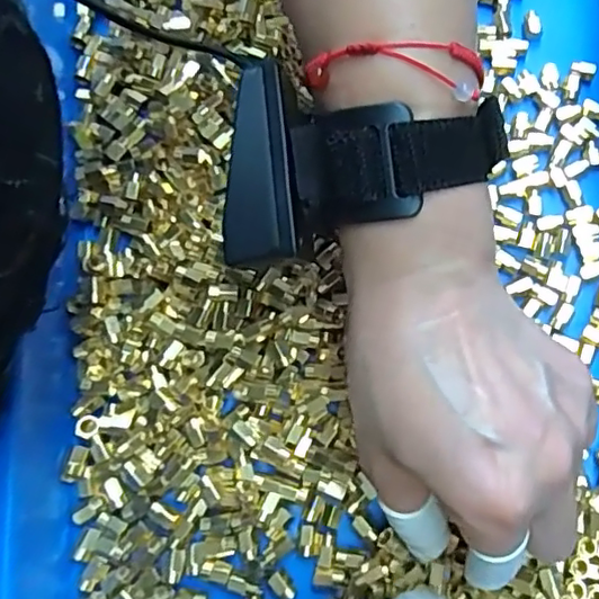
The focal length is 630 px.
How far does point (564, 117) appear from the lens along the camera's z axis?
0.265 metres

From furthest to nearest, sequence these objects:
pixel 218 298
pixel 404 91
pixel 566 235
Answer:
pixel 218 298
pixel 566 235
pixel 404 91

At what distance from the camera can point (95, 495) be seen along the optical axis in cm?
29.4

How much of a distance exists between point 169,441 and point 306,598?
84 mm

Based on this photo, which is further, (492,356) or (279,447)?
(279,447)

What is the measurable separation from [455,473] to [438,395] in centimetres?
2.3

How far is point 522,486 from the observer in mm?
183

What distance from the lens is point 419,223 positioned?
189 millimetres

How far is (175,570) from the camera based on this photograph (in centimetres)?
28.0

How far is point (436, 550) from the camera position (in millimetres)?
243

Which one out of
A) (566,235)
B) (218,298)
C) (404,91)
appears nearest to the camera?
(404,91)

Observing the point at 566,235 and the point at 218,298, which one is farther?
the point at 218,298

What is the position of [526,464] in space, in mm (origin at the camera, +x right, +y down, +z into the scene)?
(70, 49, 183)

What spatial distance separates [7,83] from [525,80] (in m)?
0.205

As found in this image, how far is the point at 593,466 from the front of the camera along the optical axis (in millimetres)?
246

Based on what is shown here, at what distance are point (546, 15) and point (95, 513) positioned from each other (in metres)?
0.295

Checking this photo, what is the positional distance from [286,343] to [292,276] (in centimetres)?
3.0

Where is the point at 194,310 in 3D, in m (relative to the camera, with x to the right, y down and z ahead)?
(-0.038, 0.003, 0.290)

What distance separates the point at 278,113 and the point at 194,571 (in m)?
0.182

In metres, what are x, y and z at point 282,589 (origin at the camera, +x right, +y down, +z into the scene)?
(-0.001, 0.111, 0.269)

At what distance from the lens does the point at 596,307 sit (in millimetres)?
252

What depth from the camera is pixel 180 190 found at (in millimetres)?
298
